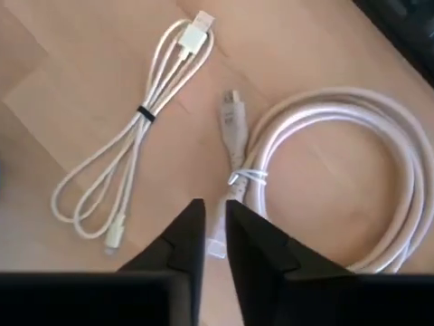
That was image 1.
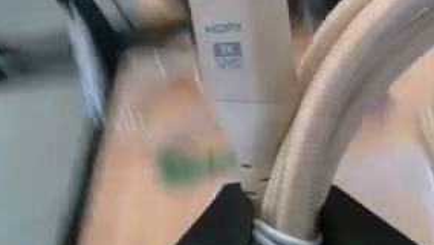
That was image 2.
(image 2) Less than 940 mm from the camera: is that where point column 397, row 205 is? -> Yes.
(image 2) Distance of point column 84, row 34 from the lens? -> It's about 720 mm away.
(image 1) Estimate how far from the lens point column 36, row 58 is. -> Roughly 199 mm from the viewpoint.
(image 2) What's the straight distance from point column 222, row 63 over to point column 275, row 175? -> Best guess: 24 mm.
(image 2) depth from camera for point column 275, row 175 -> Looks like 94 mm.
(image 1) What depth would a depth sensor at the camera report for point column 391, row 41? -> Its depth is about 227 mm.
